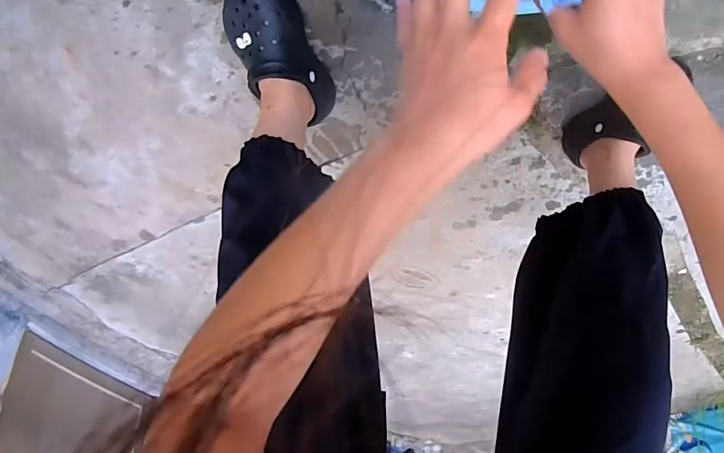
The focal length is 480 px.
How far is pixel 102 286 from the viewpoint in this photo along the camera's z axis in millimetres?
1623

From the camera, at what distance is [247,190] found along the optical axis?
0.543 meters

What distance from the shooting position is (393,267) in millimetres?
1236

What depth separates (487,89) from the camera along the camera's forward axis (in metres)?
0.269

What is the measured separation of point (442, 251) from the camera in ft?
3.789

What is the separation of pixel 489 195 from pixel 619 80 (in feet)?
2.275

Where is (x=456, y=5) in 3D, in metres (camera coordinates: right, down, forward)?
(0.057, -0.143, 0.283)

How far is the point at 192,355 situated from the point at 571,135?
0.729 m

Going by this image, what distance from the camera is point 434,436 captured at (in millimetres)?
3110

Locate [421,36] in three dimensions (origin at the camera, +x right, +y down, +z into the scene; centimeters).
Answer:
(3.6, -12.3, 29.3)

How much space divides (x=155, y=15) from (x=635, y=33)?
69.9cm

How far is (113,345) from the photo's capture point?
6.589 feet

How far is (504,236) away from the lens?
1073mm

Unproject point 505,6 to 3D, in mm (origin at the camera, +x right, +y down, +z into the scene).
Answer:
(87, -140, 273)

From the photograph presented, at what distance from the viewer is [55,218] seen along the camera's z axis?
1212 mm
